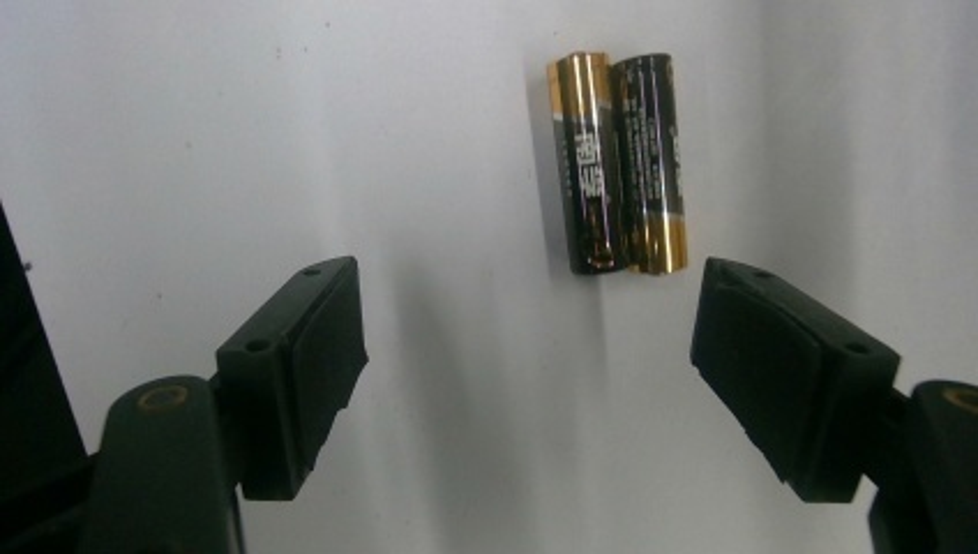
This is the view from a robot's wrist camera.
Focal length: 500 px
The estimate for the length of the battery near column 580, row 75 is 0.05 meters.
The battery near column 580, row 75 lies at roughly 0.11 meters from the camera.
